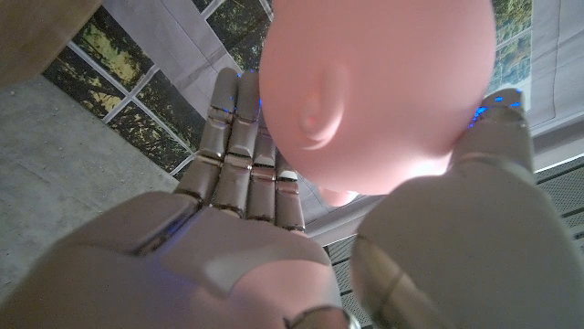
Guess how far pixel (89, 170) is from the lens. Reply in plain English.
Along the camera's viewing axis, pixel (89, 170) is 46.5 cm out.
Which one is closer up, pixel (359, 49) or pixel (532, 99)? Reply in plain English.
Measured from the camera, the closer of pixel (359, 49) and pixel (532, 99) is pixel (359, 49).
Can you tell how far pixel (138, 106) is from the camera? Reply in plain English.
Measured from the camera, pixel (138, 106) is 51.3 cm away.
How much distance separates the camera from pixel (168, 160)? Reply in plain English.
Pixel (168, 160) lies at roughly 60.8 cm from the camera.
